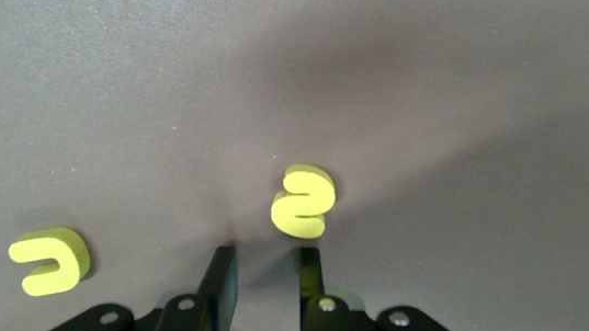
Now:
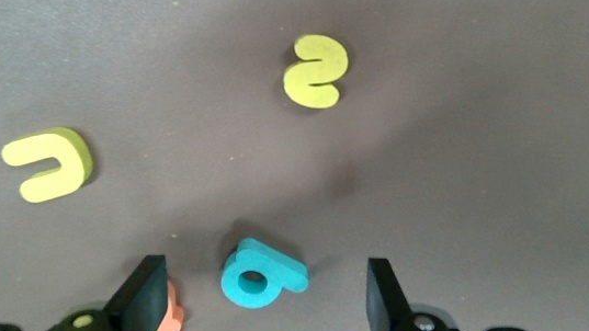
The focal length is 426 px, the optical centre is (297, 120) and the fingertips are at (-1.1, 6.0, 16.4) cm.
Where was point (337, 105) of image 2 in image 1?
[322, 235]
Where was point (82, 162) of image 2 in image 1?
[79, 265]
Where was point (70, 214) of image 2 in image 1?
[67, 306]
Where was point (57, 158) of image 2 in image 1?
[56, 259]
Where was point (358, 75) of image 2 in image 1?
[347, 205]
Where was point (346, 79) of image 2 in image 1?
[333, 211]
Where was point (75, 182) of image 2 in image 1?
[71, 282]
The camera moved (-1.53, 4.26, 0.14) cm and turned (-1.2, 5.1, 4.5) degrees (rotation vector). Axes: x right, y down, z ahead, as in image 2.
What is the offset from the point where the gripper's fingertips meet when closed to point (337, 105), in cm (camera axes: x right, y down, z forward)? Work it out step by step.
In image 1: (322, 235)
Lens distortion: small
Corrected for the turn = (322, 235) rotated by (1.2, -5.1, -4.5) degrees = (293, 224)
Shift in y = 224 - 105 = 119 px
Pixels from centre = 224 - 120 = 104 px
Depth = (focal length * move down - pixels from centre * move ahead) / shift = (426 * 4.26 - 104 * 0.14) / 119 = (1814.76 - 14.56) / 119 = 1800.2 / 119 = 15.1 cm
Right of the camera = (x - centre x) * depth / focal length = (337 - 297) * 15.1 / 426 = 1.4 cm
Down from the camera = (y - centre y) * depth / focal length = (105 - 120) * 15.1 / 426 = -0.5 cm
Offset = (right, down, depth) - fingertips = (1.4, -0.5, 15.1) - (-1.1, 6.0, 16.4) = (2.5, -6.5, -1.3) cm
Would closing now pinch that exact spot? no
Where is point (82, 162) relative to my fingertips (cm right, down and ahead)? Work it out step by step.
In image 1: (79, 265)
Lens distortion: small
Corrected for the turn = (79, 265) rotated by (1.2, -5.1, -4.5) degrees = (43, 281)
Shift in y = 281 - 162 = 119 px
Pixels from centre = 281 - 120 = 161 px
Depth = (focal length * move down - pixels from centre * move ahead) / shift = (426 * 4.26 - 161 * 0.14) / 119 = (1814.76 - 22.54) / 119 = 1792.22 / 119 = 15.1 cm
Right of the camera = (x - centre x) * depth / focal length = (82 - 297) * 15.1 / 426 = -7.6 cm
Down from the camera = (y - centre y) * depth / focal length = (162 - 120) * 15.1 / 426 = 1.5 cm
Offset = (right, down, depth) - fingertips = (-7.6, 1.5, 15.1) - (-1.1, 6.0, 16.4) = (-6.5, -4.5, -1.3) cm
Would closing now pinch that exact spot? no
